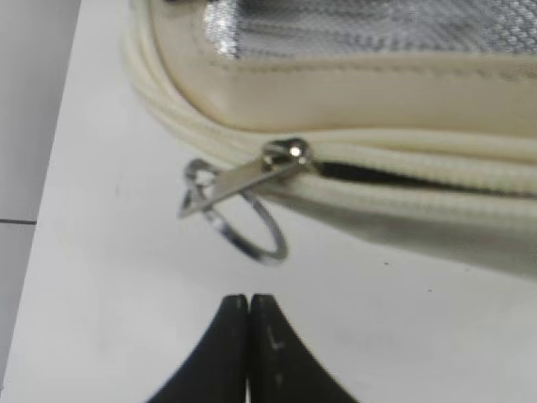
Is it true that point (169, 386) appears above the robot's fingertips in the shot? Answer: no
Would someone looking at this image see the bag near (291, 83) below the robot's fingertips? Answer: no
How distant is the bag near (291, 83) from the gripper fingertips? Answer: 2.6 inches
